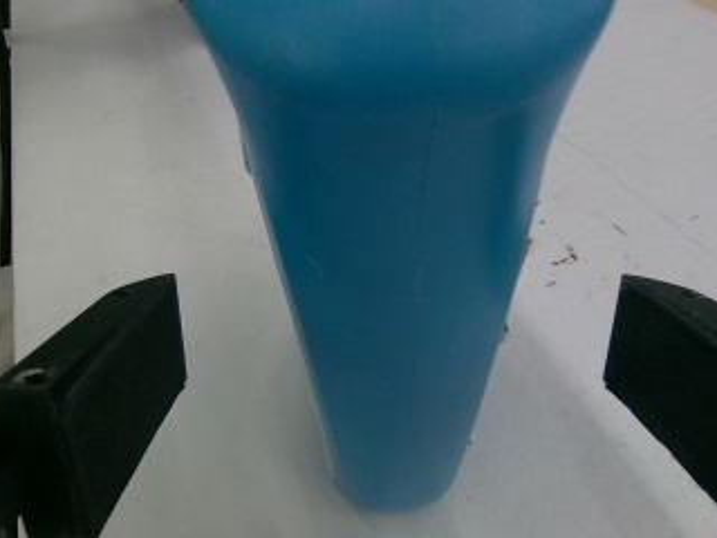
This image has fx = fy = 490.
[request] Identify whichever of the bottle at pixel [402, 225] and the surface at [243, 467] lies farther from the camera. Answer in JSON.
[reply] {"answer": "surface at [243, 467]"}
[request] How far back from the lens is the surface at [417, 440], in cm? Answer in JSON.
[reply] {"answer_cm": 10.8}
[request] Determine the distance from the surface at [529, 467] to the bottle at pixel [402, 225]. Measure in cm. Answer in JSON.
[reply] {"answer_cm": 14.3}
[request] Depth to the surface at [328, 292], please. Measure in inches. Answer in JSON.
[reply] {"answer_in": 2.8}
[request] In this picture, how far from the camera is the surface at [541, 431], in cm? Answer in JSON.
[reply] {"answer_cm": 17.6}
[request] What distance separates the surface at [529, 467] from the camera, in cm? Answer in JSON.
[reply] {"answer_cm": 16.8}
